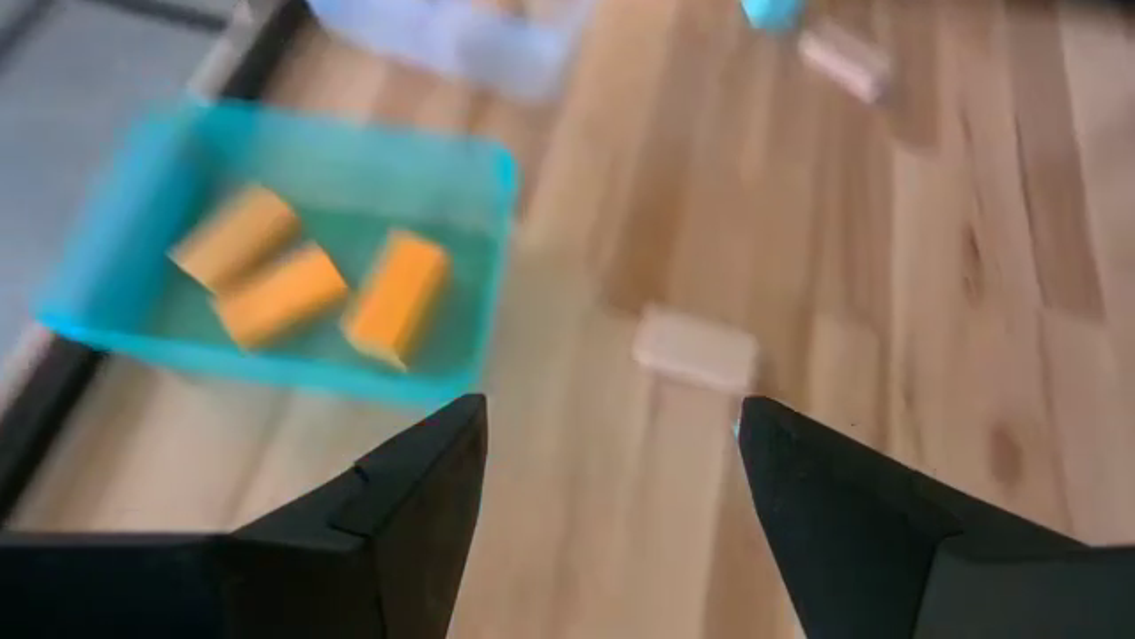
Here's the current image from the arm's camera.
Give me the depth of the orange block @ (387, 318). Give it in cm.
Approx. 28 cm.

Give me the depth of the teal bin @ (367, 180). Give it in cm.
Approx. 32 cm.

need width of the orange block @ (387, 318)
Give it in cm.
Approx. 3 cm.

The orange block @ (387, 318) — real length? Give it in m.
Approx. 0.06 m.

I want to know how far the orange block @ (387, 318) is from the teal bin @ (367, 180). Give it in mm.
Approx. 91 mm.

